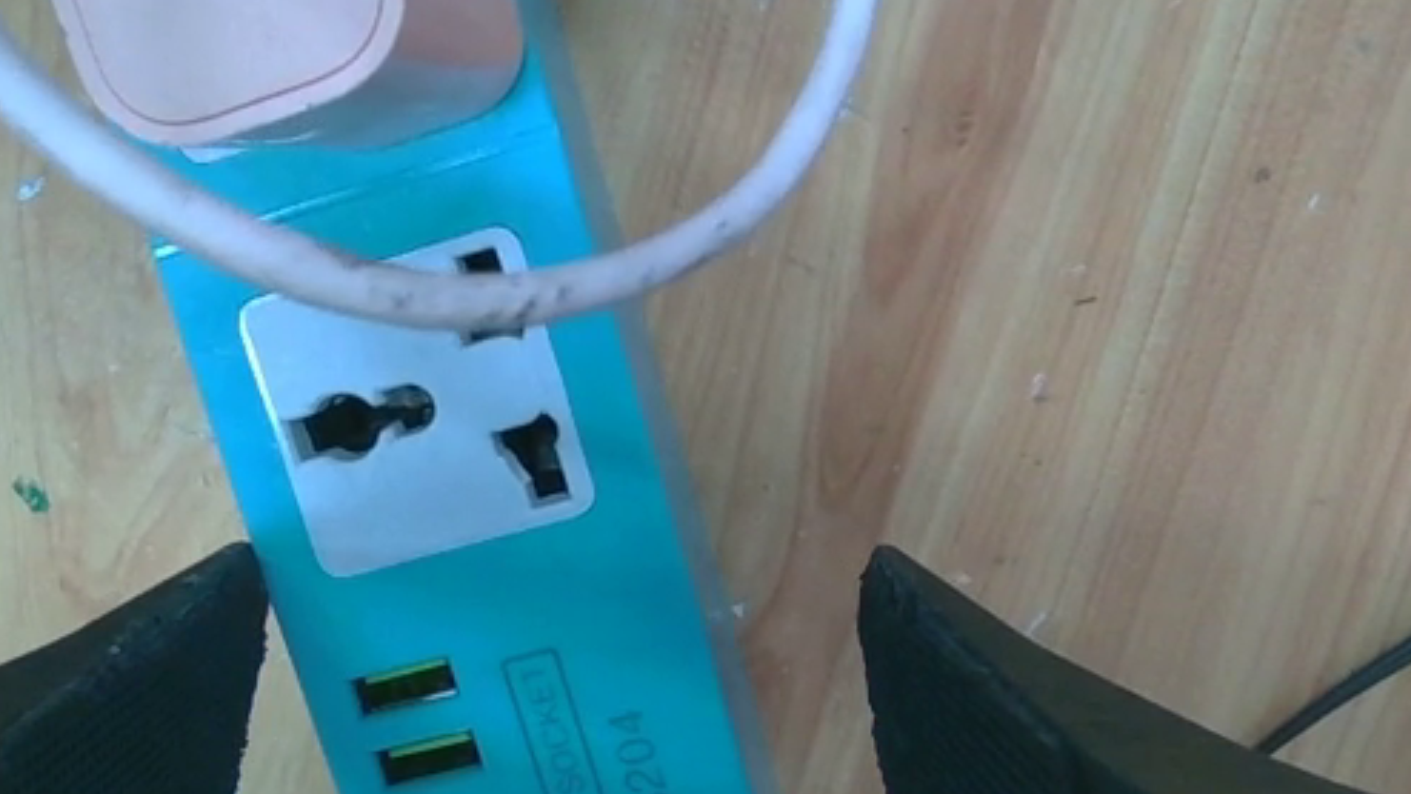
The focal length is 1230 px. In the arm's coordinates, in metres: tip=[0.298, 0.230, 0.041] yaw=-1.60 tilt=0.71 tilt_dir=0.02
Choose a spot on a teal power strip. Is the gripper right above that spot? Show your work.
Teal power strip: pixel (524, 675)
Spot straight below the gripper: (559, 574)
Error right in the image ≈ -0.004 m
Error up in the image ≈ -0.010 m
Image right, in the arm's axes = (cos(yaw), sin(yaw)) = (cos(-1.60), sin(-1.60)) = (-0.029, -1.000)
Image up, in the arm's axes = (-sin(yaw), cos(yaw)) = (1.000, -0.029)
Move = error right × image right + error up × image up = -0.004 × (-0.029, -1.000) + (-0.010) × (1.000, -0.029) = (-0.010, 0.004) m
Goal = tip + move = (0.298, 0.230) + (-0.010, 0.004) = (0.288, 0.234) m
Length of the move = √((-0.010)² + 0.004²) = 0.011 m
Lined up (within 0.02 m)? 0.011 < 0.02, so yes
